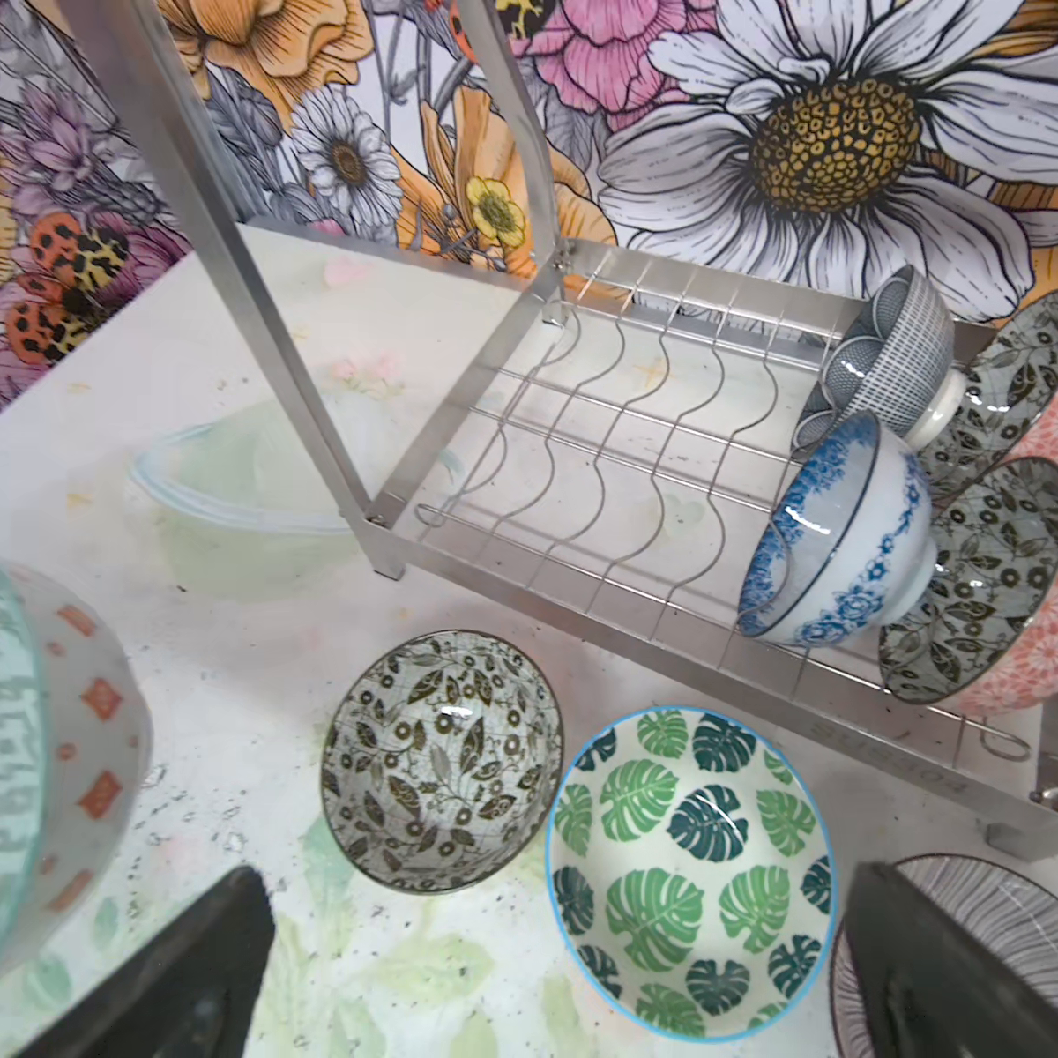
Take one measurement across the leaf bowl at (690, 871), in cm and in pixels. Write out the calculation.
Real size ≈ 12.1 cm
Edges: (554, 913), (827, 836)
Size in pixels = √((827 - 554)² + (913 - 836)²) = 284 px
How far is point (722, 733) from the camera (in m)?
0.284
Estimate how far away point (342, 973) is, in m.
0.291
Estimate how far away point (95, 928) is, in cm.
31.1
